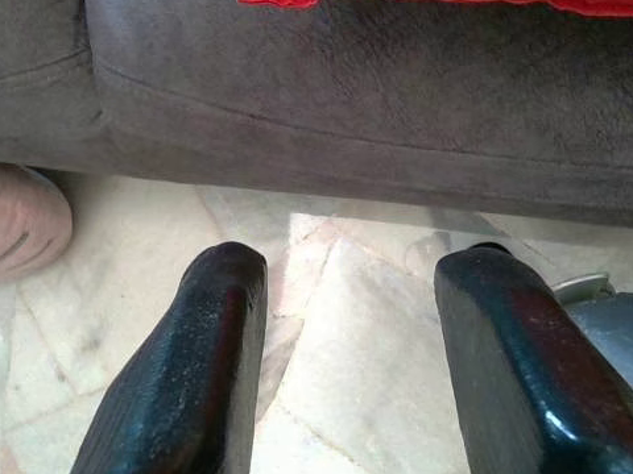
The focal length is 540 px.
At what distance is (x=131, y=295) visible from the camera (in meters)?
0.738

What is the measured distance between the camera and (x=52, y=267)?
2.514 feet

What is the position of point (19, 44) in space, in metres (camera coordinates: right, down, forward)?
(-0.154, -0.100, 0.274)

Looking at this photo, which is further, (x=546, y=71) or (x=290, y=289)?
(x=290, y=289)

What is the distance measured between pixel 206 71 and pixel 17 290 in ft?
2.222

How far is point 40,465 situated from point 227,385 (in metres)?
0.887

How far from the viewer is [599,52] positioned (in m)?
0.200

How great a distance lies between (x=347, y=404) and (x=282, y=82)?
20.37 inches

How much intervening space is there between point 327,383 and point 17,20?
1.734 ft

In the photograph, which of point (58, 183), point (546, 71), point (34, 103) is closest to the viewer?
point (546, 71)

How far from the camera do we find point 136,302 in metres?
0.736

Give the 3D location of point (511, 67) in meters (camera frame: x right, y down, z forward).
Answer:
(0.077, -0.067, 0.211)

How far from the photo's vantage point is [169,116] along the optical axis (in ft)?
0.900

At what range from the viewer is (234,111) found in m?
0.259

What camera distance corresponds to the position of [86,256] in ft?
2.454

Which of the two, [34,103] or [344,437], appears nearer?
[34,103]

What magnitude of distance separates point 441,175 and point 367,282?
40.2cm

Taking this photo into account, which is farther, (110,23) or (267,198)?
(267,198)

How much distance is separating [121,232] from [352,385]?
37.2 cm

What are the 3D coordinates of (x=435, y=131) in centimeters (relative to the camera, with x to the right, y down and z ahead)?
(5.4, -4.8, 23.9)

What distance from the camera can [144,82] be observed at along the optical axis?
0.263 m

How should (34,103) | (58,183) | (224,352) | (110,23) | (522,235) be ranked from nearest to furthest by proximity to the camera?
(224,352) < (110,23) < (34,103) < (522,235) < (58,183)

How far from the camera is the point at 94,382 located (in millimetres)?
760
